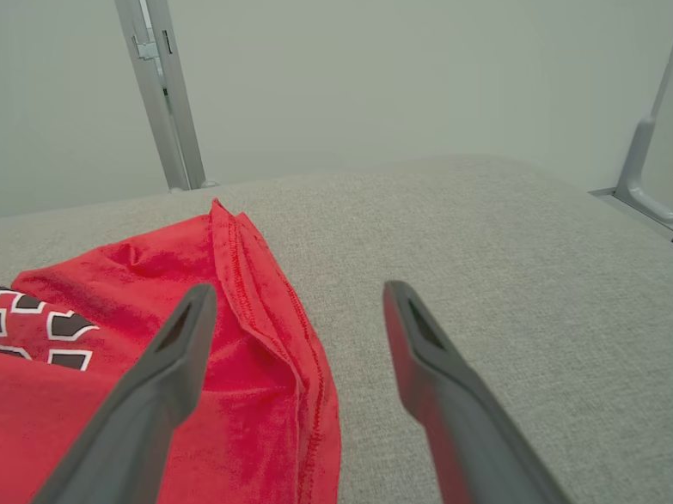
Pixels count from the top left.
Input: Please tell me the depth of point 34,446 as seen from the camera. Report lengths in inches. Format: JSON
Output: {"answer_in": 7.0}
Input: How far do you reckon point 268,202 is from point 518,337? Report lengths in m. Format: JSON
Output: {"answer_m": 0.244}
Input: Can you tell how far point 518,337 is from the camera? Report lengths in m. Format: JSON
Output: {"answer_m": 0.258}
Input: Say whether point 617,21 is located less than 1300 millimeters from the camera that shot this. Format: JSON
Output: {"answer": true}
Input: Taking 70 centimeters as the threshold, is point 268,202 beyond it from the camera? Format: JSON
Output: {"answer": false}
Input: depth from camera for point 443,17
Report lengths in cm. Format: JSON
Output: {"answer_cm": 70.9}
